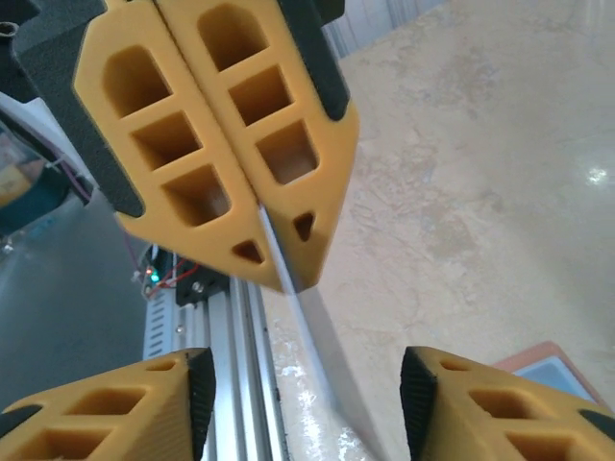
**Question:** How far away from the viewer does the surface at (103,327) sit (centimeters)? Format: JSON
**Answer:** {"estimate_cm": 48.8}

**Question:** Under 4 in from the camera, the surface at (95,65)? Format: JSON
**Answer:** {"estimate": true}

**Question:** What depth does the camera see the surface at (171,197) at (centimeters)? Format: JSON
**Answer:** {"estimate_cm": 7.5}

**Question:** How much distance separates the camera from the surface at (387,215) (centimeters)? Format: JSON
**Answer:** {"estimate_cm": 40.3}

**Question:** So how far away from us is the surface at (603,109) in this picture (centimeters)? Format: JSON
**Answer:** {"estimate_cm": 36.6}

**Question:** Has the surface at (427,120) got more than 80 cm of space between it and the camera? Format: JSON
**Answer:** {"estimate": false}

